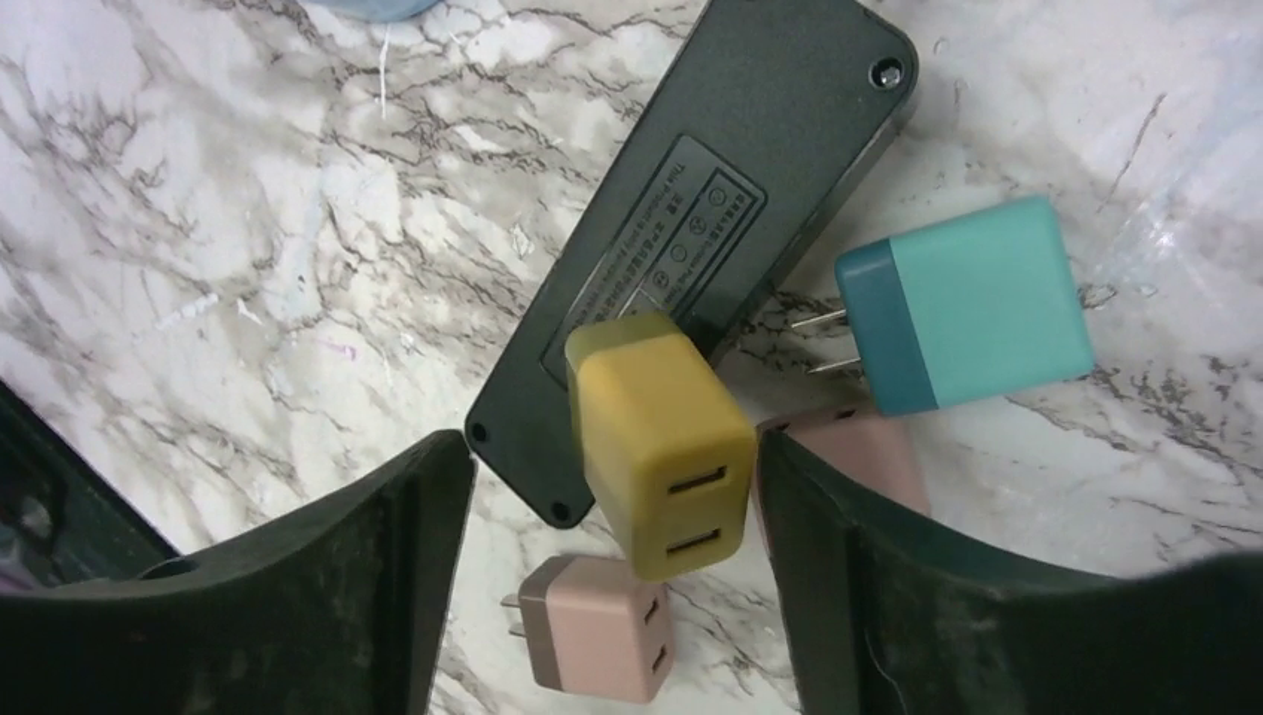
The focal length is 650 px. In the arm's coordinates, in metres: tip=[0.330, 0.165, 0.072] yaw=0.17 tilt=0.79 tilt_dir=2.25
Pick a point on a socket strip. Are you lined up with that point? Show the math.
Socket strip: at (699, 192)
Going straight down, the gripper lands at: (612, 442)
Offset right in the image ≈ 0.013 m
Offset up in the image ≈ 0.057 m
Image right, in the arm's axes = (cos(yaw), sin(yaw)) = (cos(0.17), sin(0.17)) = (0.986, 0.169)
Image up, in the arm's axes = (-sin(yaw), cos(yaw)) = (-0.169, 0.986)
Move = offset right * image right + offset up * image up = 0.013 * (0.986, 0.169) + 0.057 * (-0.169, 0.986) = (0.003, 0.058) m
Goal = tip + move = (0.330, 0.165) + (0.003, 0.058) = (0.333, 0.223) m
Length of the move = sqrt(0.003^2 + 0.058^2) = 0.058 m
Lined up (within 0.02 m)? 0.058 >= 0.02, so no
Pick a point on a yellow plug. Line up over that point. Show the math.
Yellow plug: at (665, 447)
Going straight down, the gripper lands at: (612, 442)
Offset right in the image ≈ 0.022 m
Offset up in the image ≈ 0.008 m
Image right, in the arm's axes = (cos(yaw), sin(yaw)) = (cos(0.17), sin(0.17)) = (0.986, 0.169)
Image up, in the arm's axes = (-sin(yaw), cos(yaw)) = (-0.169, 0.986)
Move = offset right * image right + offset up * image up = 0.022 * (0.986, 0.169) + 0.008 * (-0.169, 0.986) = (0.020, 0.012) m
Goal = tip + move = (0.330, 0.165) + (0.020, 0.012) = (0.350, 0.177) m
Length of the move = sqrt(0.020^2 + 0.012^2) = 0.023 m
Lined up before moving (within 0.02 m)? 0.023 >= 0.02, so no
